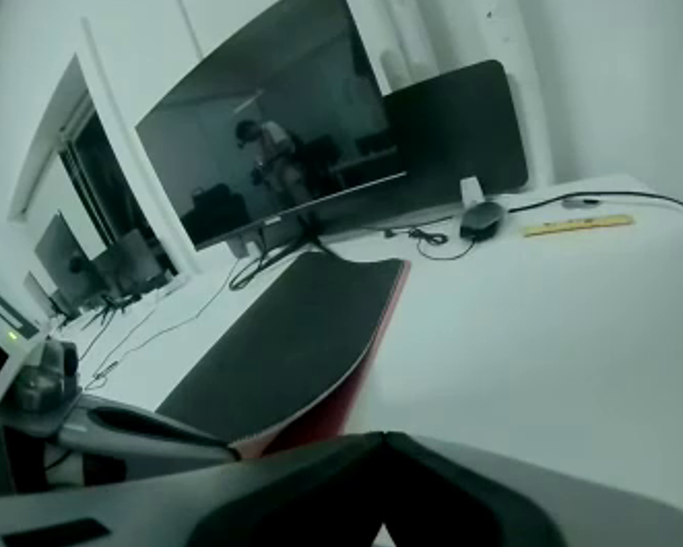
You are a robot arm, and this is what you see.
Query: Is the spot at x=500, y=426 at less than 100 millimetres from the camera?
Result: No.
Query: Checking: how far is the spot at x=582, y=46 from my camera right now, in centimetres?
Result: 42.6
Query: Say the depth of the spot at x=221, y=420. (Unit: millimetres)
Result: 292
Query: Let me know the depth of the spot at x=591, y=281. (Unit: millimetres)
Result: 258
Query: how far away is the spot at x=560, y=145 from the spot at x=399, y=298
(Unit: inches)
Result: 20.1
